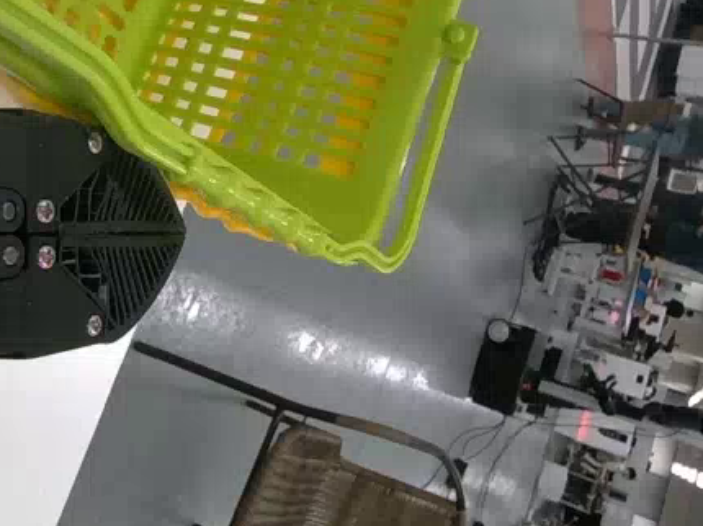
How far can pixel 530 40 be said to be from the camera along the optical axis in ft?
12.07

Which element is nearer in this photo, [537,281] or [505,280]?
[505,280]

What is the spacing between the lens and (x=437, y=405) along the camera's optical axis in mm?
3768

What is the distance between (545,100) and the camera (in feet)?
13.94

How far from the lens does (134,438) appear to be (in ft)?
5.21

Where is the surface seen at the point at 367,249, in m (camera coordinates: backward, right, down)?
(-0.318, 0.008, -0.007)

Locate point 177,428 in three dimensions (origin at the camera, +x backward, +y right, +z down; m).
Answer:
(-1.724, -0.454, 0.434)

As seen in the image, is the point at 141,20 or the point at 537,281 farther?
the point at 537,281

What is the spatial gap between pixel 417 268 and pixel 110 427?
1.73m

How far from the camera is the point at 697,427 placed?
3.81 meters

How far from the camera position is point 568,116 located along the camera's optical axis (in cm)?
494.8

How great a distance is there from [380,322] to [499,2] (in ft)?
5.57

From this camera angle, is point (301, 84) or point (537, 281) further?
point (537, 281)

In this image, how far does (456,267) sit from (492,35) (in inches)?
47.62

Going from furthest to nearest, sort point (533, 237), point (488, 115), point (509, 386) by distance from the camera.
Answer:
point (533, 237), point (509, 386), point (488, 115)

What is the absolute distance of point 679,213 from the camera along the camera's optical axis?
5176 mm

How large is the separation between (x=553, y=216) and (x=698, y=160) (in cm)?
116.9

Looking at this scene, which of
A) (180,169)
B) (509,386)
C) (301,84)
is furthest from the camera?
(509,386)

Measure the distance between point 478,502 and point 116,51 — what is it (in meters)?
5.74

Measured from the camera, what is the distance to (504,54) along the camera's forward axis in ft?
10.90

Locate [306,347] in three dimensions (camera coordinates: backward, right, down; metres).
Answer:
(-2.223, -0.151, 0.285)

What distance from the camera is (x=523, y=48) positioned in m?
3.59

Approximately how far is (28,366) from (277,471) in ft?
3.41
